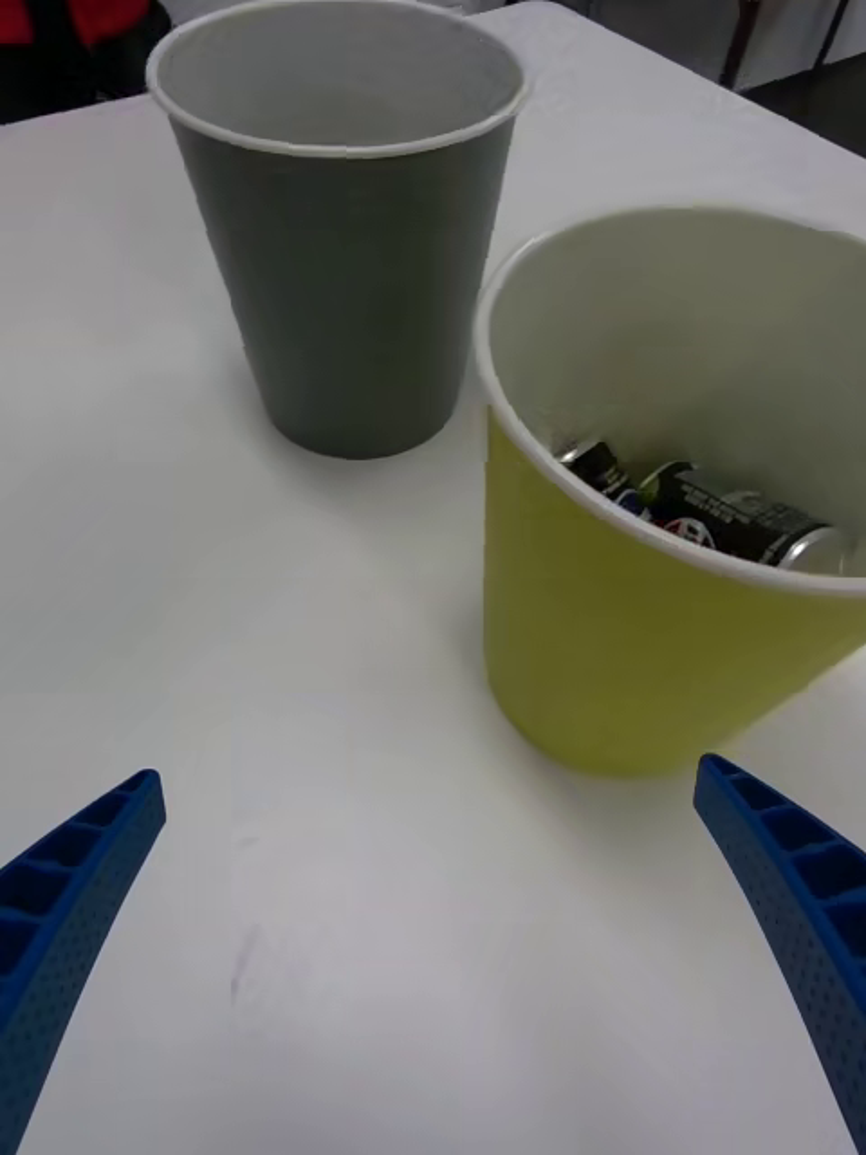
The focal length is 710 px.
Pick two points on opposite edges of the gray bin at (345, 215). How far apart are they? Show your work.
Actual span ≈ 17.7 cm
Opposite edges: (219, 264), (506, 160)
Span in the image = sqrt((506 - 219)^2 + (264 - 160)^2) = 305 px
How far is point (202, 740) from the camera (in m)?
0.39
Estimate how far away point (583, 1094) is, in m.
0.31
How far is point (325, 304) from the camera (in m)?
0.41
